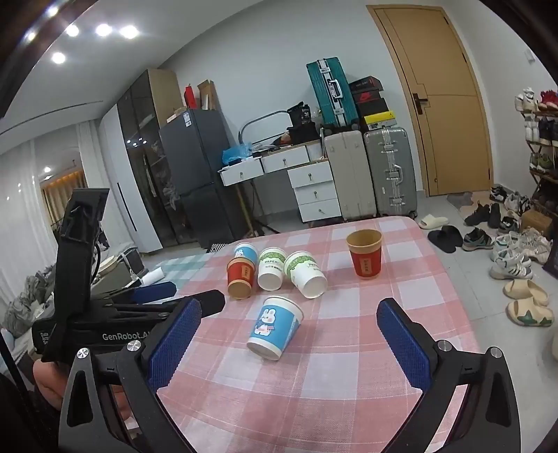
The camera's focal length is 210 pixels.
Q1. An arm moving in from the image's right side grabs the first object it reaches horizontally. Which is it, the blue paper cup at (279, 318) or the red cup at (367, 261)?
A1. the red cup

Q2. Suppose the red cup at (367, 261) stays put and the blue paper cup at (279, 318) is blown toward it. Would the blue paper cup at (279, 318) drift to the right in the photo?
A2. yes

